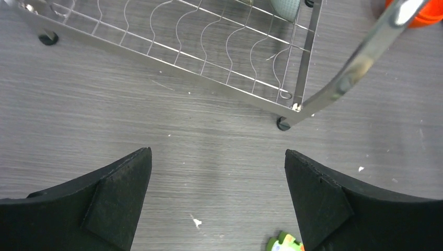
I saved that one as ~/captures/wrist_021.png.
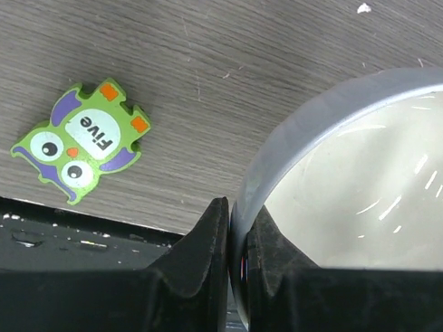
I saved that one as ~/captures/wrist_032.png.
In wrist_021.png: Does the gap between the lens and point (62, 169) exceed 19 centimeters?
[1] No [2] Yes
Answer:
[2] Yes
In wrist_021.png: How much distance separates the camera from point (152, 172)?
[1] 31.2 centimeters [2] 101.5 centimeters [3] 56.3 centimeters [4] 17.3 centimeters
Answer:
[1] 31.2 centimeters
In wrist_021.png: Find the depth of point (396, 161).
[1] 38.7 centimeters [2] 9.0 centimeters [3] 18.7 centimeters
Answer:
[1] 38.7 centimeters
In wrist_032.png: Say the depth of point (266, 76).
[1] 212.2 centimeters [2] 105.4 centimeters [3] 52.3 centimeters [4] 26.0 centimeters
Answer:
[4] 26.0 centimeters
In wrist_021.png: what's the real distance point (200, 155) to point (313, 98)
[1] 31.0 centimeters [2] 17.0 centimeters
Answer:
[2] 17.0 centimeters
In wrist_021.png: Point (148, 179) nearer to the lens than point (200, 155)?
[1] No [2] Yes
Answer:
[2] Yes
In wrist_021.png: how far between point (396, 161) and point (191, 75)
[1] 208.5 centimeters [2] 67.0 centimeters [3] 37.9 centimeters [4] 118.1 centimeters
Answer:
[3] 37.9 centimeters
